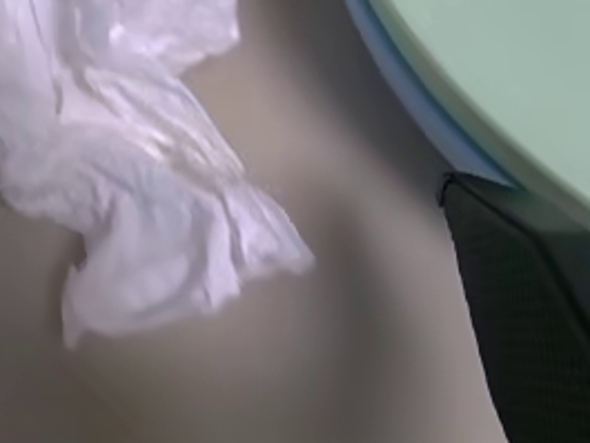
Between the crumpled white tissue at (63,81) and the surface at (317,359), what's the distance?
Roughly 0.062 m in a straight line.
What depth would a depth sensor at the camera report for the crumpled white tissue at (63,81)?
0.143 m from the camera.
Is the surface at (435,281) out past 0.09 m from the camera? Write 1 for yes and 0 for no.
1
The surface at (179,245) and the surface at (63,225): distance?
Estimated: 0.023 m.
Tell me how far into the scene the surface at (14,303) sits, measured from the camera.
I'd estimate 0.140 m.
